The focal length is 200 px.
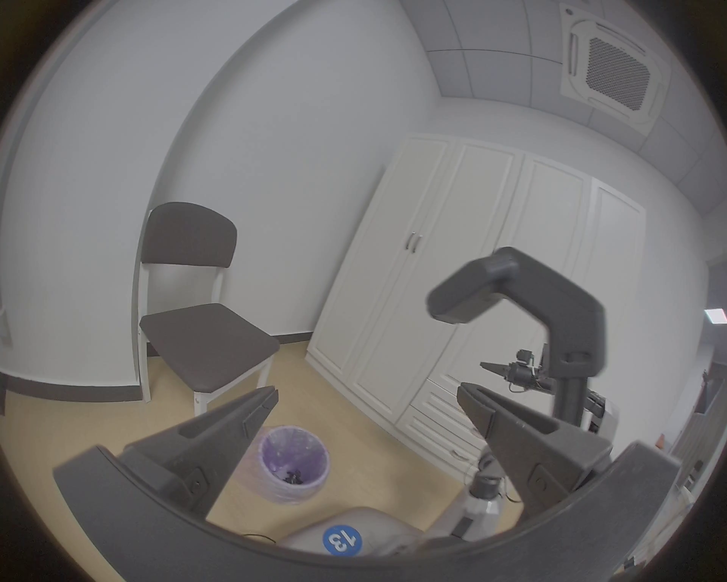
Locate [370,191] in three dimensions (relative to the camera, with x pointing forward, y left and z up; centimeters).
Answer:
(144.4, -6.7, 79.2)

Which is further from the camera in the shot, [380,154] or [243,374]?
[380,154]

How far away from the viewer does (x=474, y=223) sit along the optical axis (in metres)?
0.86

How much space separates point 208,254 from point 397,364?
3.341ft

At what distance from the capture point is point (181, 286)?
72.1 centimetres

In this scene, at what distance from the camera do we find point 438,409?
34.35 inches

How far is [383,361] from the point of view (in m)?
1.07

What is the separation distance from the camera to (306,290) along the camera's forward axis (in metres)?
1.41

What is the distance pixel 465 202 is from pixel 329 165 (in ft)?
2.66

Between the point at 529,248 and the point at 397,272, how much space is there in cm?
67.8

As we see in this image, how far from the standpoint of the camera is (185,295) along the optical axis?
752 millimetres

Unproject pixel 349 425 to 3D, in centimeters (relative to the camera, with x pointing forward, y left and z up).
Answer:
(96.7, 7.1, -74.6)

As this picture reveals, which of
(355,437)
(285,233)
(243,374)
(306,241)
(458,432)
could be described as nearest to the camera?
(243,374)

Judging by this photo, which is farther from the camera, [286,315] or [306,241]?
[286,315]

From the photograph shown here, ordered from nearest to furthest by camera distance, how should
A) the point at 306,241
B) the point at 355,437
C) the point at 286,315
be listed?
the point at 355,437 < the point at 306,241 < the point at 286,315

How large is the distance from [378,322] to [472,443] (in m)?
0.83

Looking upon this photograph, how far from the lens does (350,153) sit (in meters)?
1.13

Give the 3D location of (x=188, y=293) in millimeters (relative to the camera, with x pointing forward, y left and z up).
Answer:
(764, 846, -9)

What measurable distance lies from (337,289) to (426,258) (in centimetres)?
59.8

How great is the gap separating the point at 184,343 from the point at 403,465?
111.6cm

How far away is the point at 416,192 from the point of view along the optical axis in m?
1.04

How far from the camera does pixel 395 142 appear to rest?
1368mm

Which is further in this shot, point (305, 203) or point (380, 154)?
point (380, 154)
